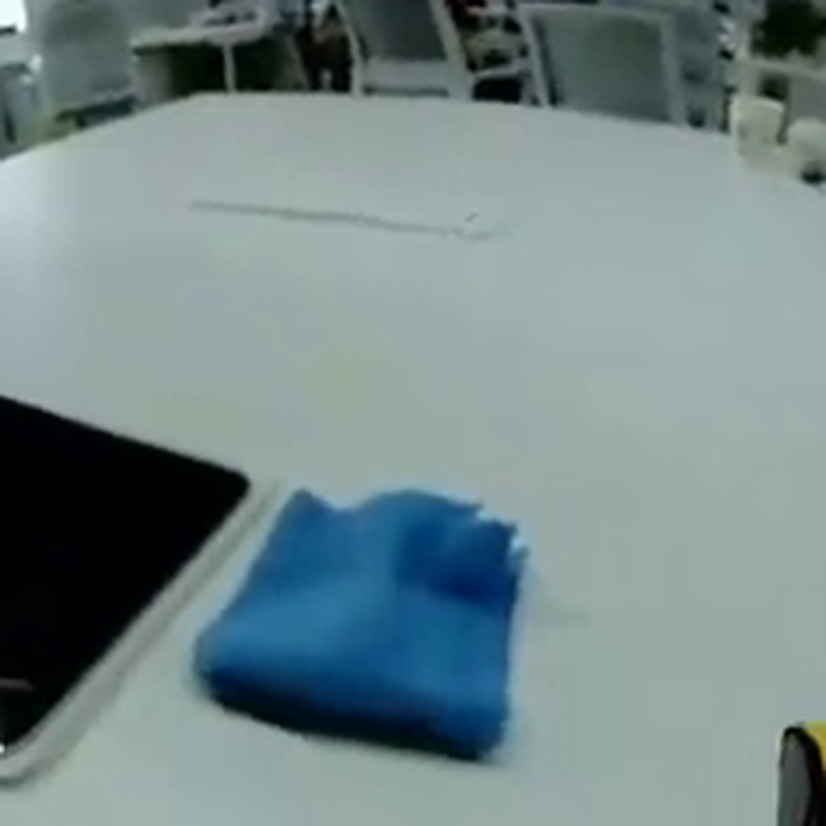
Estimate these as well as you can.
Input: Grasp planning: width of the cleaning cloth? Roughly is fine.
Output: 9 centimetres
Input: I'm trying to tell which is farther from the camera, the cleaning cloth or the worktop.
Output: the worktop
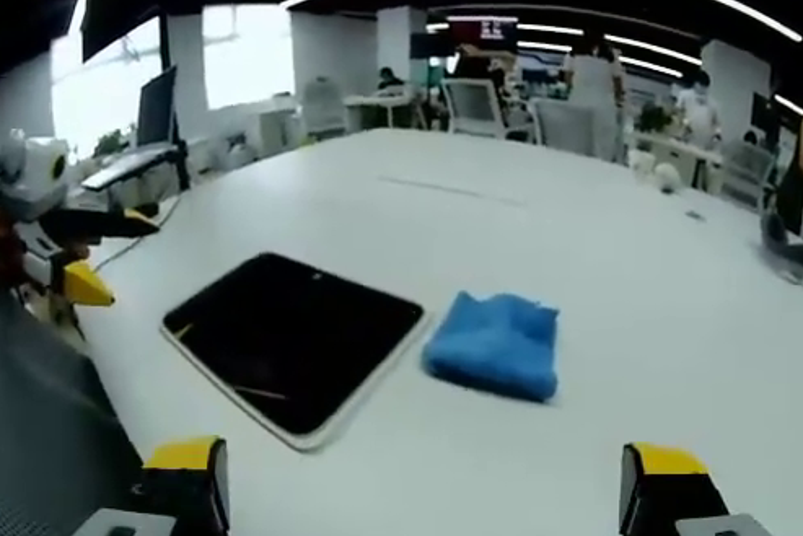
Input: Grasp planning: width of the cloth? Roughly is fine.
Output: 9 centimetres
